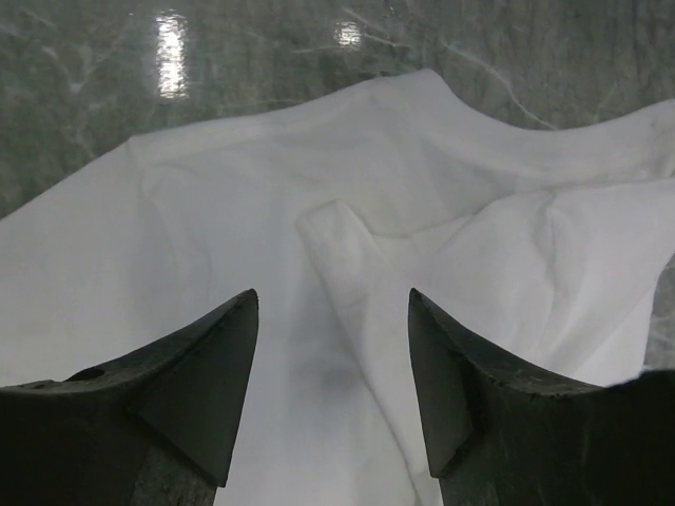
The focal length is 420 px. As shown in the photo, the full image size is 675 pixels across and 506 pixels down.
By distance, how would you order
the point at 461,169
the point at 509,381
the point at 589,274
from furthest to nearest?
1. the point at 589,274
2. the point at 461,169
3. the point at 509,381

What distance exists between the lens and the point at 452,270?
243 mm

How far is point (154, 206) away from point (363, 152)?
4.50 inches

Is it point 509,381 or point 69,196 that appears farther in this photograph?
point 69,196

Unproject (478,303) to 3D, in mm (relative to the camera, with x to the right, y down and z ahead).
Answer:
(80, 31, 248)

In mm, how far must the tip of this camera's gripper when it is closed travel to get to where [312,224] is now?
87

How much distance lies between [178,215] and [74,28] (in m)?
0.102

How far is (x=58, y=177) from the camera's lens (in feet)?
0.689

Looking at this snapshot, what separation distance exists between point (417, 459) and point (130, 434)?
23.6 cm

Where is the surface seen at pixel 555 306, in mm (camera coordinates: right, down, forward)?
(130, 34, 255)

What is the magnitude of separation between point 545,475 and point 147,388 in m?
0.061

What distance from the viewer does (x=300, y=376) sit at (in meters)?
0.242

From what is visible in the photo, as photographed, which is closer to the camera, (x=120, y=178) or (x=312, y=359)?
(x=120, y=178)

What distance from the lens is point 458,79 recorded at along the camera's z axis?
226 millimetres

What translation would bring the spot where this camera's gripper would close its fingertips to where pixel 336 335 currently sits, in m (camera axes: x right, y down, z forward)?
(0.000, 0.031, 0.092)

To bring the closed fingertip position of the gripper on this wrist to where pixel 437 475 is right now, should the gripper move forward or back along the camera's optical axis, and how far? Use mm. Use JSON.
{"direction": "back", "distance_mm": 49}

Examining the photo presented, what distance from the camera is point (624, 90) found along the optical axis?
239 mm

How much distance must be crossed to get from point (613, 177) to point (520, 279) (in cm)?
8.2

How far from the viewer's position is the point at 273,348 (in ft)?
0.779

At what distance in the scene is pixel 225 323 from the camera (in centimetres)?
11.2

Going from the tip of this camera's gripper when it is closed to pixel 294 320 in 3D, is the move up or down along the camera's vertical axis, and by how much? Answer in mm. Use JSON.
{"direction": "down", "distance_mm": 21}

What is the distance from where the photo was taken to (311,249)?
0.231 m

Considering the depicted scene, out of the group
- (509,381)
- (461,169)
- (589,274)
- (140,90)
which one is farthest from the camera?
(589,274)

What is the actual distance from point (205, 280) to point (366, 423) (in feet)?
0.422

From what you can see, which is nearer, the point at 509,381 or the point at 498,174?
the point at 509,381

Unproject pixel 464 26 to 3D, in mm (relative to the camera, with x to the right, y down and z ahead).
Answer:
(64, -121, 222)

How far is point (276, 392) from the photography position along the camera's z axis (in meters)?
0.242
